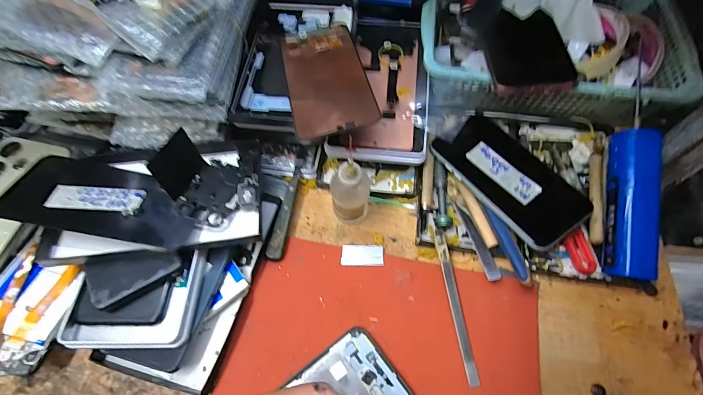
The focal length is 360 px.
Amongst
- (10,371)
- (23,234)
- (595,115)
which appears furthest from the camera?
(595,115)

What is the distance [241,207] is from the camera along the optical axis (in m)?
0.322

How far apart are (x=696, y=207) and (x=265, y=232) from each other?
633 mm

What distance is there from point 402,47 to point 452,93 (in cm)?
7.7

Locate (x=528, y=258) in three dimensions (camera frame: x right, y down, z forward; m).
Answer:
(0.160, 0.055, 0.322)

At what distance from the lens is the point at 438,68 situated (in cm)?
36.2

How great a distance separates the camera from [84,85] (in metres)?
0.301

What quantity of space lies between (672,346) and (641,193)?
0.130m

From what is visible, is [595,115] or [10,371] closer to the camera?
[10,371]

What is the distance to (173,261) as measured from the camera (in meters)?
0.300

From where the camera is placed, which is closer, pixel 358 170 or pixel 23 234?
pixel 358 170

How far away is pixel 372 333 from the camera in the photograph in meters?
0.304

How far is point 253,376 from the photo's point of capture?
0.291 m

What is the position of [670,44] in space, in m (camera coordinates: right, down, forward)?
(0.334, -0.160, 0.372)

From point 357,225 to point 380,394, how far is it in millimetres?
150

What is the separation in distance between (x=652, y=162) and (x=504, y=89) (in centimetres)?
14.1

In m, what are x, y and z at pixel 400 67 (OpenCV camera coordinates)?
(0.053, -0.142, 0.389)

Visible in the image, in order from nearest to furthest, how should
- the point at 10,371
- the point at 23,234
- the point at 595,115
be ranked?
the point at 10,371, the point at 23,234, the point at 595,115

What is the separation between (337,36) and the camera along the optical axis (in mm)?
363

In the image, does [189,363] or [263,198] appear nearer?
[189,363]

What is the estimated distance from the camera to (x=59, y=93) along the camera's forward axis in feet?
0.956

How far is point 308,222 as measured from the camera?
360 mm

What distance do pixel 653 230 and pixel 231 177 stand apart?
14.70 inches
